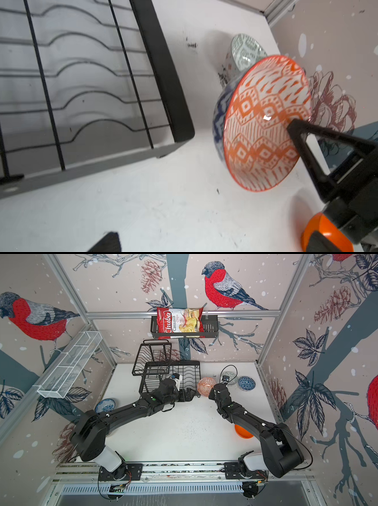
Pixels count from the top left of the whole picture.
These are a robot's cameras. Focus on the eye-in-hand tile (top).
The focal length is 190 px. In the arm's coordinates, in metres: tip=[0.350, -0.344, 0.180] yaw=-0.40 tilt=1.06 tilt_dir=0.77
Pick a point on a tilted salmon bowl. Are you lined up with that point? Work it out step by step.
Tilted salmon bowl: pixel (260, 129)
Spot straight below the gripper: (126, 238)
Gap right in the picture ≈ 0.100 m
Gap up in the picture ≈ 0.104 m
Picture right, in the arm's axes = (cos(yaw), sin(yaw)) = (cos(-0.40), sin(-0.40)) = (0.921, -0.389)
Picture up, in the arm's axes = (-sin(yaw), cos(yaw)) = (0.389, 0.921)
Move = gap right × picture right + gap up × picture up = 0.100 × (0.921, -0.389) + 0.104 × (0.389, 0.921) = (0.133, 0.057) m
New position = tip + move = (0.350, -0.344) + (0.133, 0.057) = (0.483, -0.287) m
Distance to move = √(0.133² + 0.057²) = 0.145 m
Lined up (within 0.02 m)? 0.145 ≥ 0.02, so no
